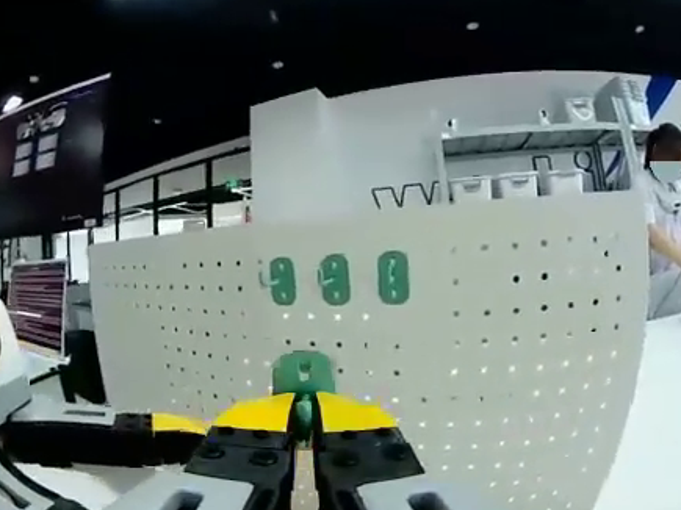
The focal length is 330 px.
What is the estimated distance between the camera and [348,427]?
84mm

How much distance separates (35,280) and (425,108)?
112.56 inches

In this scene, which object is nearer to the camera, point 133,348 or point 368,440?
point 368,440

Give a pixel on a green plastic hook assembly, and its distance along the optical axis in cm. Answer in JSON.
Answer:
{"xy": [302, 373], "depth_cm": 12.4}

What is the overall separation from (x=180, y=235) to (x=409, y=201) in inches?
97.87

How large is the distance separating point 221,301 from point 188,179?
4.30m

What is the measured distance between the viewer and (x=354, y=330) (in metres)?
0.29

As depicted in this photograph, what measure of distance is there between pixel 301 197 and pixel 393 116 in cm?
108.9

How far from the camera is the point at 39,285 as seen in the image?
1.905 ft

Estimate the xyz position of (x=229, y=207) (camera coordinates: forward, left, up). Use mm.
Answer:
(3894, 1362, 586)

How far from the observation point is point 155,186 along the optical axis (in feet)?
13.28

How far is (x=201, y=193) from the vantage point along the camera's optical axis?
156.83 inches

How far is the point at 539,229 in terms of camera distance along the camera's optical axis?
0.24m

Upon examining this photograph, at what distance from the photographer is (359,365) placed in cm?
28.7

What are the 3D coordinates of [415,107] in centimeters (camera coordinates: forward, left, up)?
(262.8, -68.2, 126.4)

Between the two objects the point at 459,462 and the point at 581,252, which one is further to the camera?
the point at 459,462

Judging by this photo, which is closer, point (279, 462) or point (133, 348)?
point (279, 462)

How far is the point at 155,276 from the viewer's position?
36.4 centimetres

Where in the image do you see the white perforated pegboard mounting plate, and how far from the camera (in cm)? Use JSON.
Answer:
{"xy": [406, 355], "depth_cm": 27.3}
